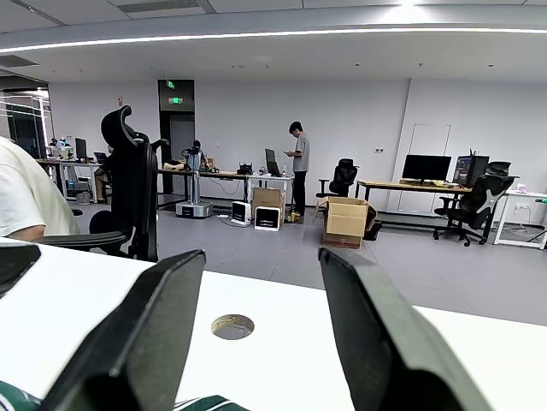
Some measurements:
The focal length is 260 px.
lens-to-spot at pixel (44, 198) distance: 92.9 centimeters
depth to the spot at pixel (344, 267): 7.5 centimeters
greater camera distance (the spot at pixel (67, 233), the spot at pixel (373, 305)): The spot at pixel (67, 233)
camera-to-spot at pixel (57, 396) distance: 4.5 centimeters
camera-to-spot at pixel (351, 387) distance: 7.1 centimeters
